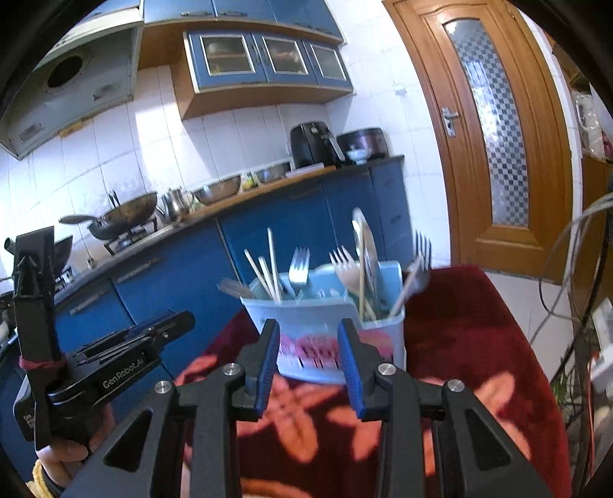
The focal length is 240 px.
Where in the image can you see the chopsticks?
(272, 262)

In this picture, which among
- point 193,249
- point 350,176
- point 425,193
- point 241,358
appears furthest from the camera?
point 425,193

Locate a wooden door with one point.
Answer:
(494, 126)

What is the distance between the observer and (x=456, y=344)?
0.907 feet

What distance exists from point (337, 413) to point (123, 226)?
83.9cm

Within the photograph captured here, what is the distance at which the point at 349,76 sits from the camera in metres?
1.254

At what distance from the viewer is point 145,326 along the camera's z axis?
0.542 feet

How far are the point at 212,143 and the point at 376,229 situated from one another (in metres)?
1.034

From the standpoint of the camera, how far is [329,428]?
0.221 metres

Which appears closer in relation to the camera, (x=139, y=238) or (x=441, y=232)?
(x=139, y=238)

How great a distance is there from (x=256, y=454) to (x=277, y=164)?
117.0 cm

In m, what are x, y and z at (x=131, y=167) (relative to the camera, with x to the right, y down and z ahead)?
(-0.854, -0.478, 0.831)

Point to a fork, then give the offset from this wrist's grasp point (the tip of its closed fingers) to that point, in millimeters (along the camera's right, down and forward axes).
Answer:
(299, 264), offset (-12, -39, 180)

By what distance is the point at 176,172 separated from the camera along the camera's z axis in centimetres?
99.5

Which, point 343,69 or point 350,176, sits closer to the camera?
point 350,176

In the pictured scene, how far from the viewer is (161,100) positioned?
831 mm

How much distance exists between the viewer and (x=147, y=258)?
563 millimetres

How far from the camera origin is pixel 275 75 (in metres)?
0.914

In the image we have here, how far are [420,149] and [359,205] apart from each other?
0.644 metres

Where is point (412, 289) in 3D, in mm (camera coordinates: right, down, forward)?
(108, 24, 225)
